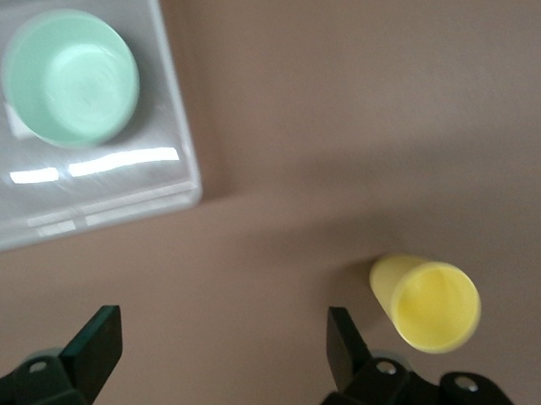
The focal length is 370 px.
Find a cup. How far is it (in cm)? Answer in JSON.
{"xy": [426, 303], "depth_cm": 36.5}
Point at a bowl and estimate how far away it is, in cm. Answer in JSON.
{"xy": [70, 77], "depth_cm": 37.6}
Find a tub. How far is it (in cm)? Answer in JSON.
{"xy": [181, 162], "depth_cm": 38.5}
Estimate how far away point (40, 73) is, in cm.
37.1
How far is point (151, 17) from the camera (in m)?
0.373
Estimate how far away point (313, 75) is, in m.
0.380
